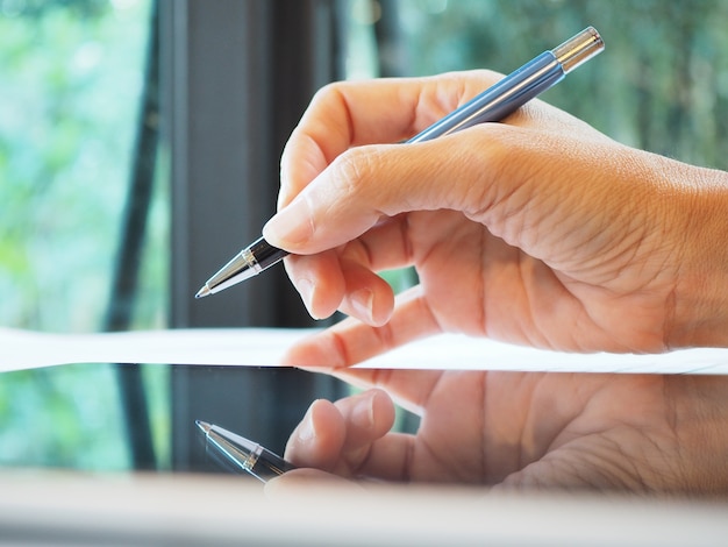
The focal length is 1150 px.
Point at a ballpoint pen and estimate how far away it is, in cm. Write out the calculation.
Location: (454, 121)
Edges: (195, 296), (597, 34)
Apparent span = sqrt((597 - 195)^2 + (296 - 34)^2) = 480 px
True span: about 13.5 cm
Depth = focal length * true span / apparent span = 1150 * 13.5 / 480 = 32.3 cm
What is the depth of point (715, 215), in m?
0.31
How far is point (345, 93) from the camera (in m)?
0.37
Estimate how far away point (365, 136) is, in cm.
37.9
